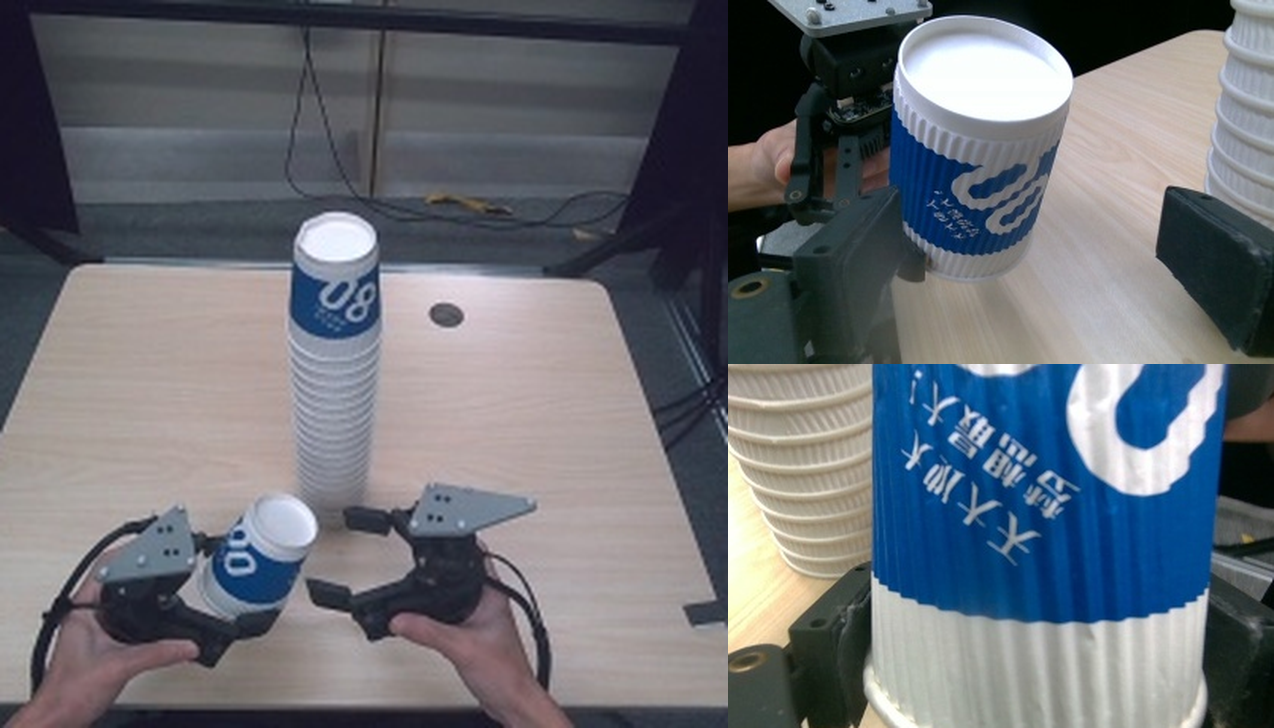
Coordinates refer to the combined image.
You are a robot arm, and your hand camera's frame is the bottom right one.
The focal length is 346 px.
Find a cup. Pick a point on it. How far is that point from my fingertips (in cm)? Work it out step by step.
Where the fingertips would meet: pixel (1019, 577), depth: about 11.4 cm
Cup: pixel (1042, 523), depth: about 4.9 cm
Forward = object depth - fingertip depth = 4.9 - 11.4 = -6.5 cm
Right of the fingertips: about -0.2 cm
Down from the fingertips: about -1.2 cm
Total distance = sqrt(forward^2 + right^2 + down^2) = sqrt((-6.5)^2 + (-0.2)^2 + (-1.2)^2) = 6.6 cm
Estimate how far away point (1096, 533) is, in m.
0.050
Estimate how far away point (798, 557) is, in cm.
19.7
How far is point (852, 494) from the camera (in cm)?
17.8
